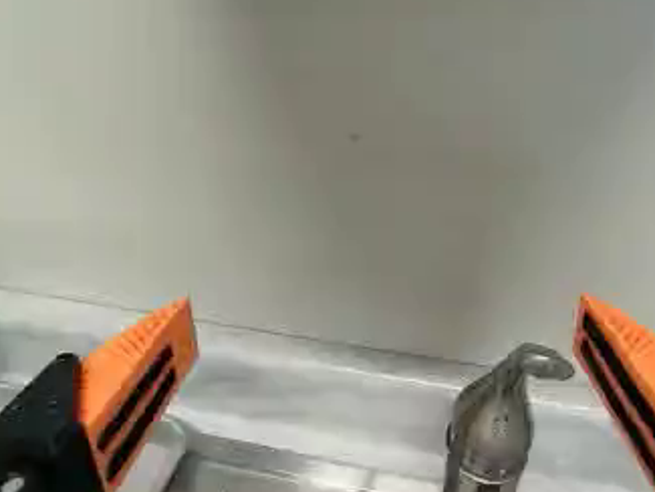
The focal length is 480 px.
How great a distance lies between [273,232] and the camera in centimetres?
38.0

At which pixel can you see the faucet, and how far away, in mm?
[494, 452], 269 mm

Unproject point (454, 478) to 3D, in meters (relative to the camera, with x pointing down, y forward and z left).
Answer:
(0.140, 0.299, -0.078)

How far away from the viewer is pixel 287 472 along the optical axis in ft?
1.497

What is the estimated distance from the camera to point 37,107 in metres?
0.366

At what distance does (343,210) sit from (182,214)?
13.3 cm

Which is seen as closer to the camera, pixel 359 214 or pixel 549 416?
pixel 359 214

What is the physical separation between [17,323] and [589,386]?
0.527 metres

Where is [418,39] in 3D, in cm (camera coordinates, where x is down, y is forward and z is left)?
(-11.5, 25.5, -5.0)

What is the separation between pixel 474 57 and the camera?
252 millimetres

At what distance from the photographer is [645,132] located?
0.250 meters

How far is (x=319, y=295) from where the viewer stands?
0.409 meters

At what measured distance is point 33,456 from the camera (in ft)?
0.388

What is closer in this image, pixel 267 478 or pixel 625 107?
pixel 625 107

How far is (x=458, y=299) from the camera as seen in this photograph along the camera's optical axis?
0.370 metres

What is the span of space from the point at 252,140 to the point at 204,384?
25.8cm

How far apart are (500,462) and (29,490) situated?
233mm

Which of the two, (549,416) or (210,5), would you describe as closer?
(210,5)
